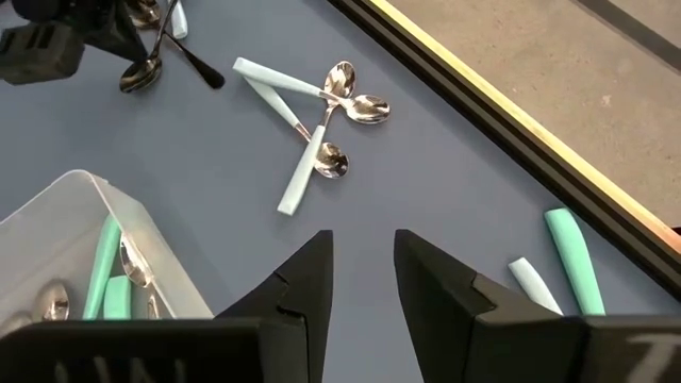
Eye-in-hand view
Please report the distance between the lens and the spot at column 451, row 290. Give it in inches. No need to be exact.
around 3 in
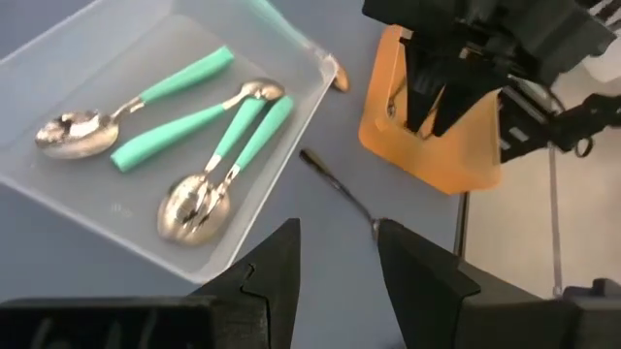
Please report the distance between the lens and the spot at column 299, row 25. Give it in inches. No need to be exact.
around 17 in
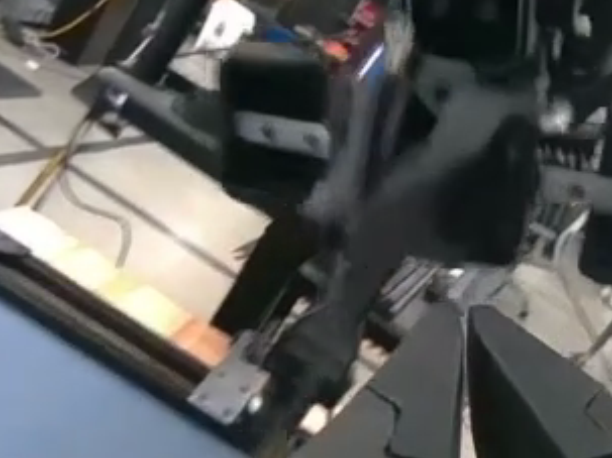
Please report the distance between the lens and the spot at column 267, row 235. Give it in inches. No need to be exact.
around 42 in
